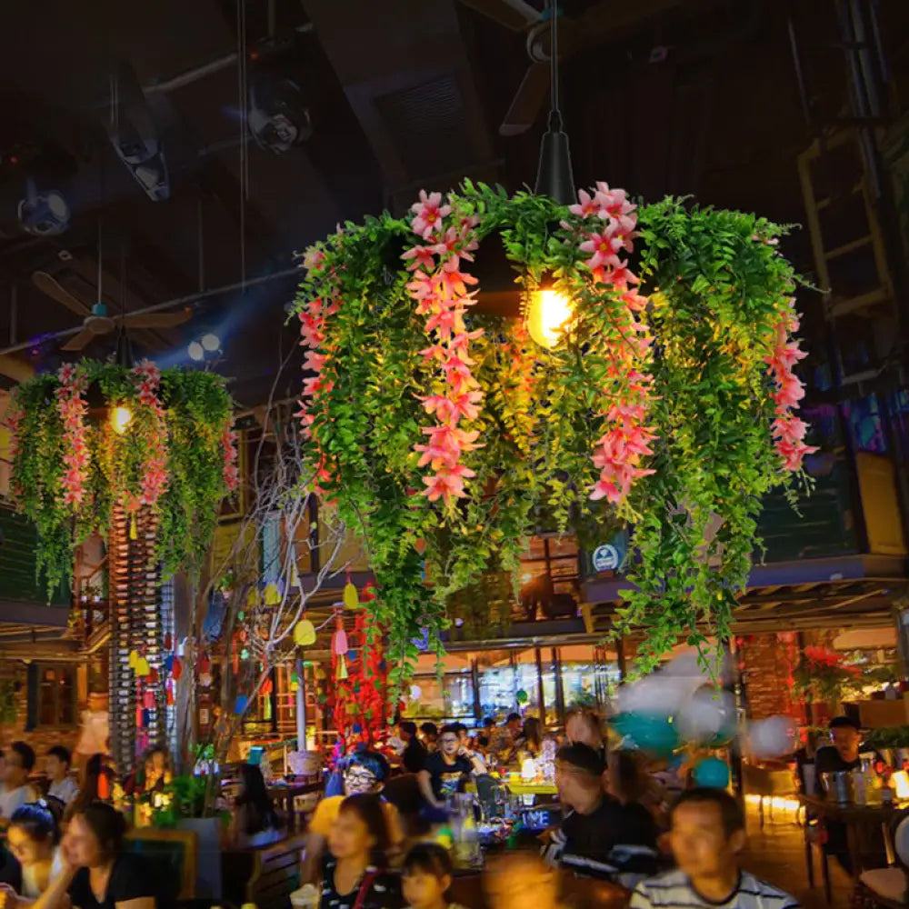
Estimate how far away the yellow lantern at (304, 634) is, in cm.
785.2
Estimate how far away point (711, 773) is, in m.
7.004
